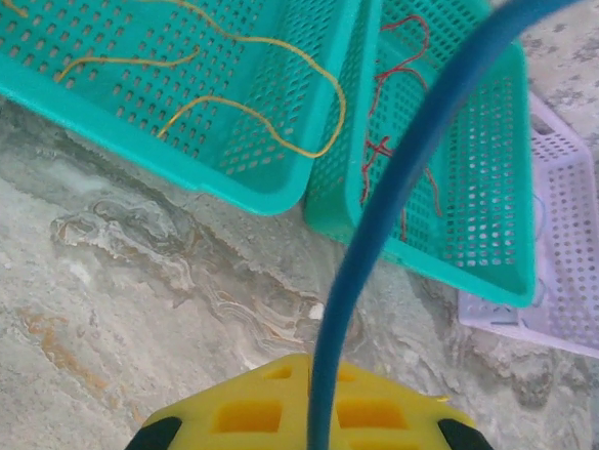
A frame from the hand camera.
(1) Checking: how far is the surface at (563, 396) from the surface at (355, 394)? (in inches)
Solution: My estimate is 27.7 in.
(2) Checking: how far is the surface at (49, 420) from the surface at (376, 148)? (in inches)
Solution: My estimate is 14.8 in.
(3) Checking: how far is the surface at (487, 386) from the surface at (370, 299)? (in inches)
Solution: My estimate is 8.9 in.
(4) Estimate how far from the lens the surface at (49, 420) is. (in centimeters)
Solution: Roughly 24.2 cm.
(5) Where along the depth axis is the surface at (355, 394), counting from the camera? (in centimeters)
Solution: It's roughly 7.1 cm from the lens.
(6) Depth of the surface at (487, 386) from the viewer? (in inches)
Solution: It's roughly 19.7 in from the lens.
